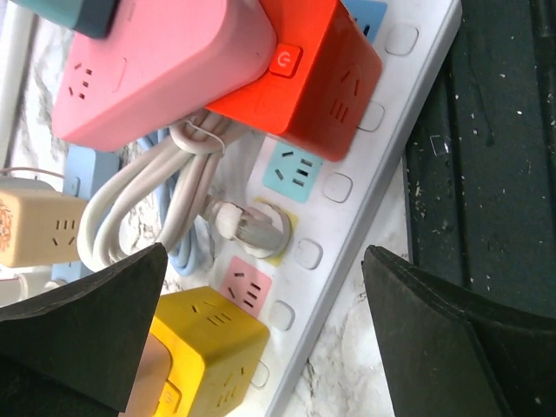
Would denying that the yellow adapter cube at <215, 342> is to the left of the white power strip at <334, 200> be a mistake?
a) no b) yes
b) yes
If the picture were rotated 270 degrees clockwise, would the white power strip appear below or above the yellow adapter cube at <215, 342>?
a) below b) above
b) above
